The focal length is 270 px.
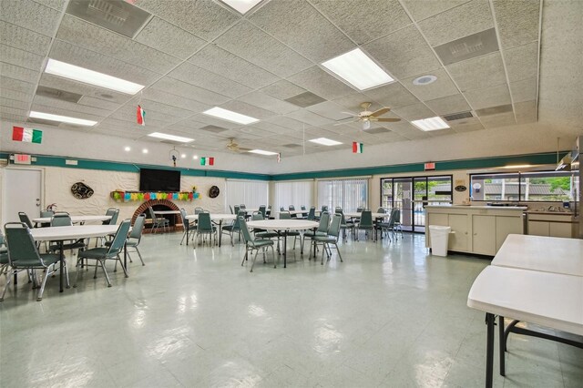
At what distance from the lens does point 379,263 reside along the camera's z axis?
16.8ft

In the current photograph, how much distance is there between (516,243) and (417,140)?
750 cm

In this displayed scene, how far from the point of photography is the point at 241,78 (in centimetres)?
458

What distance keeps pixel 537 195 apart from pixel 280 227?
7599 mm

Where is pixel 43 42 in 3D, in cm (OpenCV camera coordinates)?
(-325, -198, 350)

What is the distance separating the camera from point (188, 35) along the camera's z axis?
11.1 ft

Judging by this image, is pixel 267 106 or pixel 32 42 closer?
pixel 32 42

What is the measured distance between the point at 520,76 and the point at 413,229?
6.51 meters

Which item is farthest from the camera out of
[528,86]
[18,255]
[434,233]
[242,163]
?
[242,163]

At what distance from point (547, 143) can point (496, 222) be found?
378 cm

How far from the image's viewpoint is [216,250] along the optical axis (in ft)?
21.2

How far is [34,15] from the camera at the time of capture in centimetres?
298

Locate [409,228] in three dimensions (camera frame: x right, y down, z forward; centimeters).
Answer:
(455, 132, 1031)

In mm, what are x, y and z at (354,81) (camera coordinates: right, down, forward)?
(1126, -2000, 4754)

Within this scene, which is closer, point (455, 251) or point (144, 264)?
point (144, 264)

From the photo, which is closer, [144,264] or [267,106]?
[144,264]

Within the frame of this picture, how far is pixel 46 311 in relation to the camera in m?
2.96

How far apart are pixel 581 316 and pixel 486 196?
8708 millimetres

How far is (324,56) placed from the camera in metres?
3.84

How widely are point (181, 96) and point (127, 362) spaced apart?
475cm

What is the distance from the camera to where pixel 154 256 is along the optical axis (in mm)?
5719

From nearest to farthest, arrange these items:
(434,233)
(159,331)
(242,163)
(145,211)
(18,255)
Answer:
(159,331), (18,255), (434,233), (145,211), (242,163)

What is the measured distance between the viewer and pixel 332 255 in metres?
5.86
